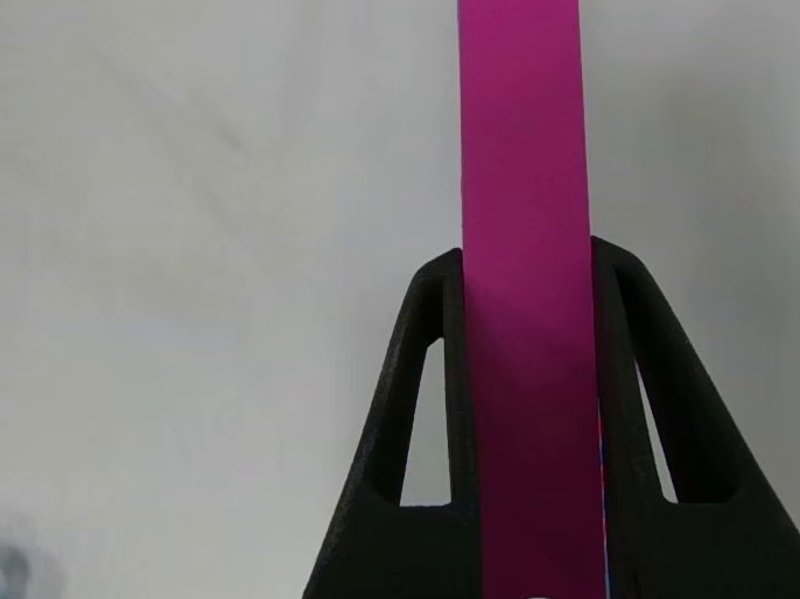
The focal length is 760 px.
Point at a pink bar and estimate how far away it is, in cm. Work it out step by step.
Position in the image: (525, 191)
Opposite edges: (463, 260), (591, 254)
Apparent size = √((591 − 463)² + (260 − 254)²) = 128 px
Physical size ≈ 2.0 cm
Depth = focal length × physical size ÷ apparent size = 760 × 2.0 ÷ 128 = 11.9 cm
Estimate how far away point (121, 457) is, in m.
0.187
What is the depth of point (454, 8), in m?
0.202
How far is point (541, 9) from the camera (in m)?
0.126
